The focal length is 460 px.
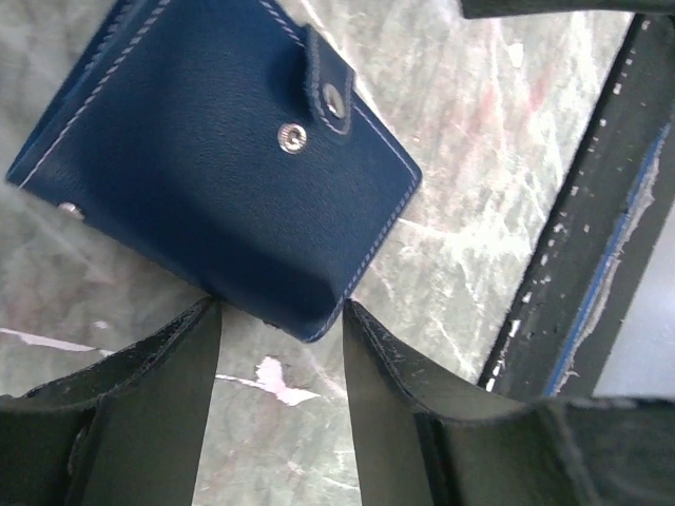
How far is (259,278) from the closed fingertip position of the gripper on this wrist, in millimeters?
15

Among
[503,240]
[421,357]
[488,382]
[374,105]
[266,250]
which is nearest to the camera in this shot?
[421,357]

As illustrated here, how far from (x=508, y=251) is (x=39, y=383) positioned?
212 mm

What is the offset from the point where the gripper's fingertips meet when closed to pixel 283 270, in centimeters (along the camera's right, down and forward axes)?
(0.2, -1.3, -0.6)

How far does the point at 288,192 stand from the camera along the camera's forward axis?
0.449ft

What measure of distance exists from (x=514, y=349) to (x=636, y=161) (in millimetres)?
140

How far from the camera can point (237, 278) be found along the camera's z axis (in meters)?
0.13

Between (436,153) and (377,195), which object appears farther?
(436,153)

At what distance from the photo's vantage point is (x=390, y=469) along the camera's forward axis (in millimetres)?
74

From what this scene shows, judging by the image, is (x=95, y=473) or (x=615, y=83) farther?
(x=615, y=83)

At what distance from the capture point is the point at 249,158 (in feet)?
0.42

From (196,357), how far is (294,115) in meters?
0.07

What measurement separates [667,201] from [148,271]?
0.34 meters

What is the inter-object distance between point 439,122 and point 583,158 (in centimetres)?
11.6

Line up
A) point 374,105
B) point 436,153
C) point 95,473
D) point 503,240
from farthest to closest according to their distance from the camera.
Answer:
point 503,240 → point 436,153 → point 374,105 → point 95,473

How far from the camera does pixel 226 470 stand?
0.554ft

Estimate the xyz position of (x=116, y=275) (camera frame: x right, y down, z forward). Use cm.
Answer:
(-6.6, 0.7, 13.0)

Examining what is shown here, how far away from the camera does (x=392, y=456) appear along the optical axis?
0.235 feet

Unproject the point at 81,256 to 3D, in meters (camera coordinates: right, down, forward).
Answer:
(-0.073, 0.001, 0.124)

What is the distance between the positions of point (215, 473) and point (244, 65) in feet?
0.47

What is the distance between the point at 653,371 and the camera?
0.39 meters

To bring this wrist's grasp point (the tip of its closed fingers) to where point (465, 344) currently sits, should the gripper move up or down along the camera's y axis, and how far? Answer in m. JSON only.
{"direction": "down", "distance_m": 0.028}

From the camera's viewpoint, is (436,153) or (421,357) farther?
(436,153)

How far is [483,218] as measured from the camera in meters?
0.22

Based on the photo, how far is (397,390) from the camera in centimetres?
7.8

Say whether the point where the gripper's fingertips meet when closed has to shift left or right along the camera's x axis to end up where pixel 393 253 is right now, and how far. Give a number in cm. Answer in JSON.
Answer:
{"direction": "right", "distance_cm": 4.2}

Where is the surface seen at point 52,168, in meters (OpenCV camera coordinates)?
(-0.066, -0.020, 0.100)
